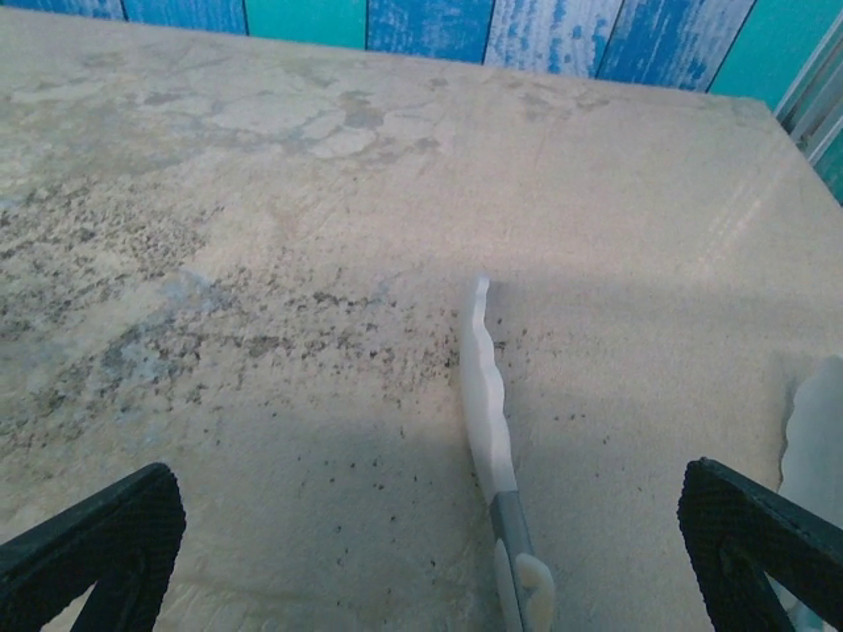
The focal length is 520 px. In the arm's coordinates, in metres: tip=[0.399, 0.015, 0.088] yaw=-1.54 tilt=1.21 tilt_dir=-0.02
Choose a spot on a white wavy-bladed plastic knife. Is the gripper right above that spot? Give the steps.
White wavy-bladed plastic knife: at (485, 389)
Spot straight below the gripper: (401, 596)
Offset right in the image: about 0.025 m
Offset up in the image: about 0.055 m
Image right, in the arm's axes = (cos(yaw), sin(yaw)) = (cos(-1.54), sin(-1.54)) = (0.031, -1.000)
Image up, in the arm's axes = (-sin(yaw), cos(yaw)) = (1.000, 0.031)
Move = offset right * image right + offset up * image up = 0.025 * (0.031, -1.000) + 0.055 * (1.000, 0.031) = (0.056, -0.023) m
Target = tip + move = (0.399, 0.015) + (0.056, -0.023) = (0.455, -0.008) m
Distance to move = sqrt(0.056^2 + (-0.023)^2) = 0.061 m
Lined up (within 0.02 m)? 0.061 >= 0.02, so no
